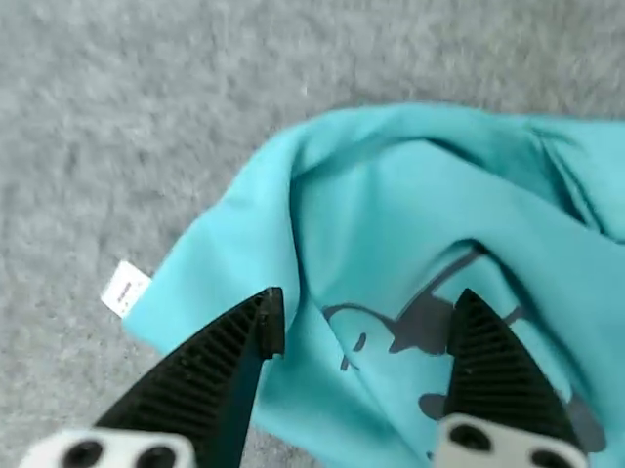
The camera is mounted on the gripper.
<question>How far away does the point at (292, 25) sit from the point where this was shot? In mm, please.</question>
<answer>143 millimeters</answer>
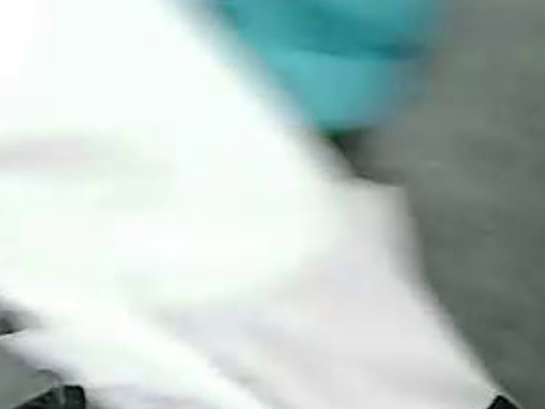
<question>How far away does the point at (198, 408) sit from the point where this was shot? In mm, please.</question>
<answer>258 millimeters</answer>
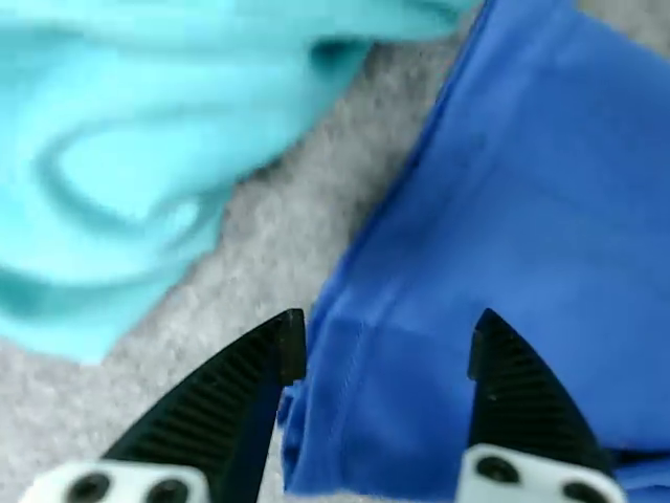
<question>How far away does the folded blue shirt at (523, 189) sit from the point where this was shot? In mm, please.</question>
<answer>120 millimeters</answer>
